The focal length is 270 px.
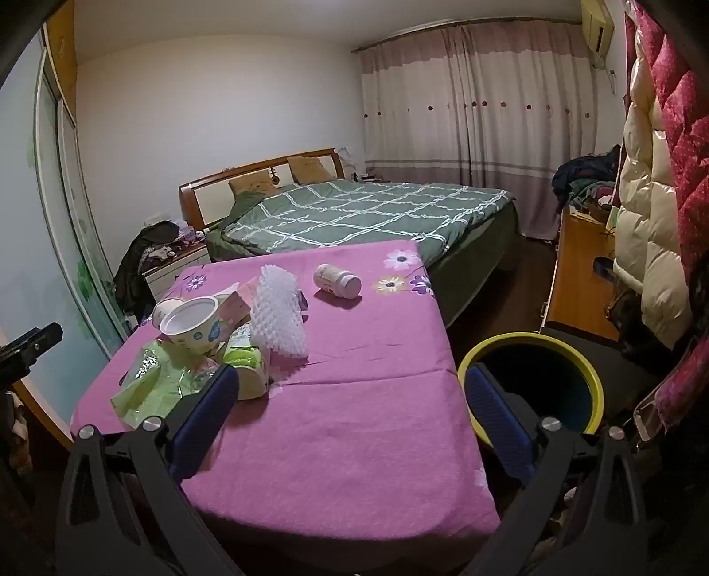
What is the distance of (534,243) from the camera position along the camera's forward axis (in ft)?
7.87

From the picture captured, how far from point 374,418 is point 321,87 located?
3.63 meters

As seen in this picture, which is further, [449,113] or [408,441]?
[449,113]

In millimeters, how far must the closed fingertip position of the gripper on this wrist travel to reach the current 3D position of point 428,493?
157

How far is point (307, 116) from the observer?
2715 millimetres

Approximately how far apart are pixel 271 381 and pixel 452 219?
4.175 feet

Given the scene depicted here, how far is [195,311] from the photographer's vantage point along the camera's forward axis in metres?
0.36

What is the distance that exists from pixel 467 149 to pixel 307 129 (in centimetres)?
187.4

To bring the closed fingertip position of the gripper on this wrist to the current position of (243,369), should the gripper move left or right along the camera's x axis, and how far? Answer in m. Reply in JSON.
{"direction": "left", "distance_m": 0.118}

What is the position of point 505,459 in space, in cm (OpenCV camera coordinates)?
(5.3, 5.8, 6.8)

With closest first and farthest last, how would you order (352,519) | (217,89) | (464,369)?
(352,519), (464,369), (217,89)

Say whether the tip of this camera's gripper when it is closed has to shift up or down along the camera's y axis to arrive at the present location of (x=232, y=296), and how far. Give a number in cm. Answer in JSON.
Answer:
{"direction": "up", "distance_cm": 2.8}

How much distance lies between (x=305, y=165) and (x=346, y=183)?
49.2 centimetres

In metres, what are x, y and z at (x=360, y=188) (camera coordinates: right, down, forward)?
(0.095, -1.041, 2.634)

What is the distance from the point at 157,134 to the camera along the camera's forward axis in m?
1.67

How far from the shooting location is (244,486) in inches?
7.62

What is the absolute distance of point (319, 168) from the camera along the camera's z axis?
2.80 m

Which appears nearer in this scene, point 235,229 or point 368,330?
point 368,330

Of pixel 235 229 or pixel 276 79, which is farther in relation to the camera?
pixel 276 79

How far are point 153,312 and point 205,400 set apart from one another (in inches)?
18.64

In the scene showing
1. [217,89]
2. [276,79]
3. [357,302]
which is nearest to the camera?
[357,302]

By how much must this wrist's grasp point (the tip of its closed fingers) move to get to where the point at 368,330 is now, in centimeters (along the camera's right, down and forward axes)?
(2.4, 2.1, 25.6)

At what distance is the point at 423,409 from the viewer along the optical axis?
0.26 metres

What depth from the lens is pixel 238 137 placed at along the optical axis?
2.25m

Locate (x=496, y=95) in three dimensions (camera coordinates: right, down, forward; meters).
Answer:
(1.546, -2.074, 2.023)

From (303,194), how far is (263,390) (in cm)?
241.0

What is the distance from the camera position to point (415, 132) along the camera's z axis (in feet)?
9.54
